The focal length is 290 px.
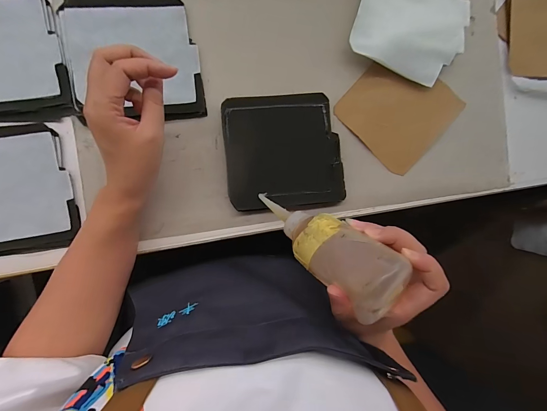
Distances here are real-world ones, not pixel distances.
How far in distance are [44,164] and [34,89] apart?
0.267 ft

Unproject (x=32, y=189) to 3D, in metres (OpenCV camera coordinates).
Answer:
(-0.258, -0.017, 0.315)

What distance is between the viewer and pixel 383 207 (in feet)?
1.24

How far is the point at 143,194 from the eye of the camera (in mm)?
292

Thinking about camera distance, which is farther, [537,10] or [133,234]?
[537,10]

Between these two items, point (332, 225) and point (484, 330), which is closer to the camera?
point (332, 225)

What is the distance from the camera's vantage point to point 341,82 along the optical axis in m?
0.37

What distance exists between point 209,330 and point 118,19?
340 mm

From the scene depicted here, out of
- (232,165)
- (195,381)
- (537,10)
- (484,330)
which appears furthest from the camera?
(484,330)

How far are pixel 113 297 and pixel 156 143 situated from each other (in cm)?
17.2

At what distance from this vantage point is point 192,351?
0.714 ft

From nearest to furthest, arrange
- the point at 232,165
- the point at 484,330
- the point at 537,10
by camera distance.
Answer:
the point at 232,165 → the point at 537,10 → the point at 484,330

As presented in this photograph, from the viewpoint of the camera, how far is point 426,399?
13.55 inches

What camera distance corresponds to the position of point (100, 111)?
0.25 metres

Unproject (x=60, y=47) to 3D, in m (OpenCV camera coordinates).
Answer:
(-0.230, -0.170, 0.319)

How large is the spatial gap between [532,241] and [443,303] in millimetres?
366

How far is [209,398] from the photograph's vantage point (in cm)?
19.4

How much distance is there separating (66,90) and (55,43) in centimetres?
5.0

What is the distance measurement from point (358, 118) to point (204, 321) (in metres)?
0.29

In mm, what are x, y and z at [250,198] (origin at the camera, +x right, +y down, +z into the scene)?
(-27, -8, 348)

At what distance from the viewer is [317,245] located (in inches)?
10.08

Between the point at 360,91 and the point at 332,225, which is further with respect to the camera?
the point at 360,91

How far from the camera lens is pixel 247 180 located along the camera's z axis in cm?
34.7
